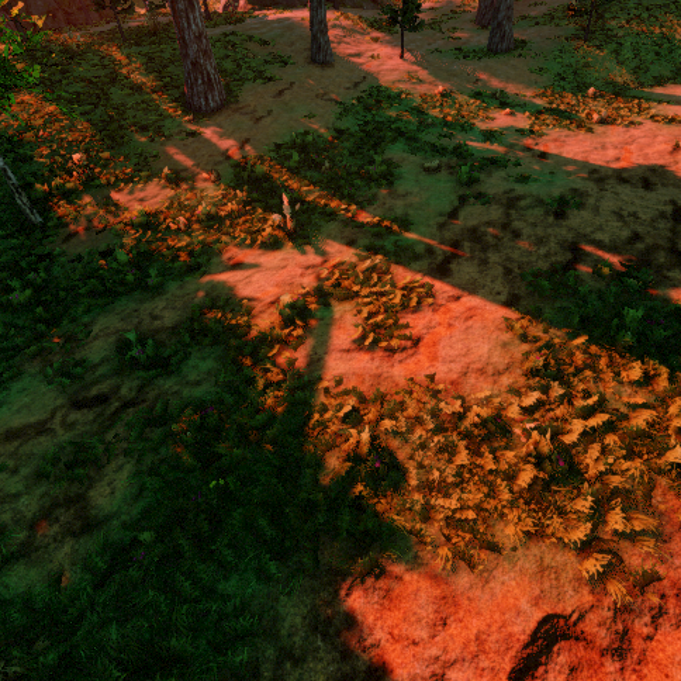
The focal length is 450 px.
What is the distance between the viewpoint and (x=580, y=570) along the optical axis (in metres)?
4.34

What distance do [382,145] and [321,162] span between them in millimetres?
2007

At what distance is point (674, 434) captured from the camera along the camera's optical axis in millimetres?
5128

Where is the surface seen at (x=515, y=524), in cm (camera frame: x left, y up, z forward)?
(-179, -185, 470)

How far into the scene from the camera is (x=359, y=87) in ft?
52.4

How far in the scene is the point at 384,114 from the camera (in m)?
14.5

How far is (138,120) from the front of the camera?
13553 mm

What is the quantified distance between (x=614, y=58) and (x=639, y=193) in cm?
1246

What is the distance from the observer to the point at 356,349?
6899 mm

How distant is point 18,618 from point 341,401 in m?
4.00

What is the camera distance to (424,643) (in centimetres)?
412

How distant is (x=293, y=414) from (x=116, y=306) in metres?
4.99

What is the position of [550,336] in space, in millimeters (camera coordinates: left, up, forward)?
(-3035, 72, 6458)

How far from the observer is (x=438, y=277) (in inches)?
314

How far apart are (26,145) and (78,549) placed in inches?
478

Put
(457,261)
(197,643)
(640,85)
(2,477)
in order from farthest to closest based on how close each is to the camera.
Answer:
(640,85) > (457,261) > (2,477) > (197,643)

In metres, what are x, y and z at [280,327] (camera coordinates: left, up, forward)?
(0.98, 0.25, 7.41)

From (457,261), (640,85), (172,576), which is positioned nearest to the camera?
(172,576)

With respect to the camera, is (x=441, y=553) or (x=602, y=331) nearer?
(x=441, y=553)

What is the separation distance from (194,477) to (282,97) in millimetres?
13497

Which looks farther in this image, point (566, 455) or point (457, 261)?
point (457, 261)

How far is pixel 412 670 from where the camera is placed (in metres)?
4.00

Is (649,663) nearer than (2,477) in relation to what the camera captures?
Yes
